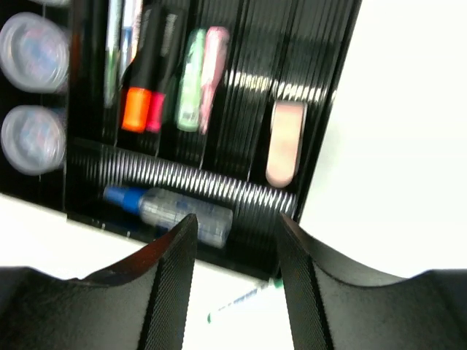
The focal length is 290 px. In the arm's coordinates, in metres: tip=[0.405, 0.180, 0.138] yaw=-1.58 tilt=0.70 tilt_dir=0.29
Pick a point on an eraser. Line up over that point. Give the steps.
Eraser: at (284, 142)
Where the gripper would land: (263, 179)
Error right in the picture ≈ 0.017 m
Error up in the picture ≈ 0.030 m
Picture right, in the arm's axes = (cos(yaw), sin(yaw)) = (cos(-1.58), sin(-1.58)) = (-0.009, -1.000)
Picture up, in the arm's axes = (-sin(yaw), cos(yaw)) = (1.000, -0.009)
Move = error right * picture right + error up * picture up = 0.017 * (-0.009, -1.000) + 0.030 * (1.000, -0.009) = (0.030, -0.017) m
Target = tip + move = (0.405, 0.180) + (0.030, -0.017) = (0.435, 0.163) m
Distance to move = sqrt(0.030^2 + (-0.017)^2) = 0.034 m
Lined up before the move (within 0.02 m)? 0.034 >= 0.02, so no
